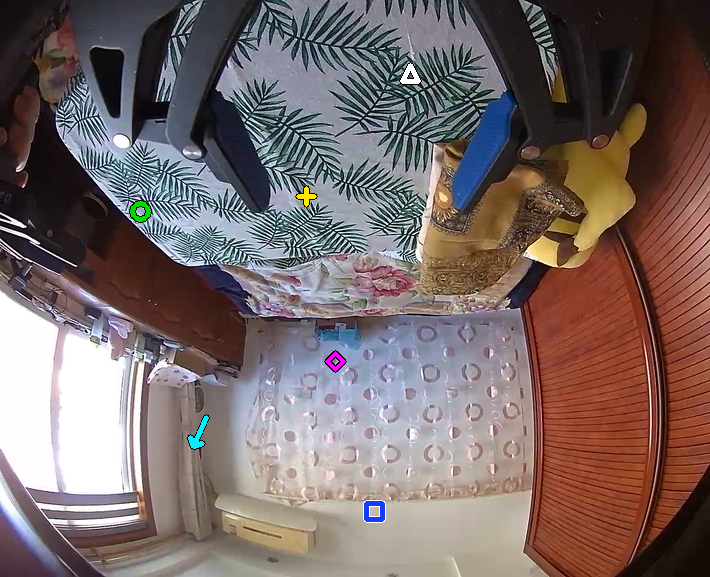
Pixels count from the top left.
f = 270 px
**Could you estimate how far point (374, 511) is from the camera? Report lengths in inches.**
59.5 inches, roughly.

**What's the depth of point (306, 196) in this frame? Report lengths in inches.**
Around 12.2 inches.

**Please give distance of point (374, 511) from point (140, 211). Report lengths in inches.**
roughly 89.1 inches

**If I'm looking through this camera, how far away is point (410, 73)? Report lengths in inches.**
Estimated at 6.6 inches.

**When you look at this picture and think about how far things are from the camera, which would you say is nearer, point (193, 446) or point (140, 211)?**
The closer one is point (140, 211).

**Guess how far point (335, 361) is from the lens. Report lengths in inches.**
Close to 81.5 inches.

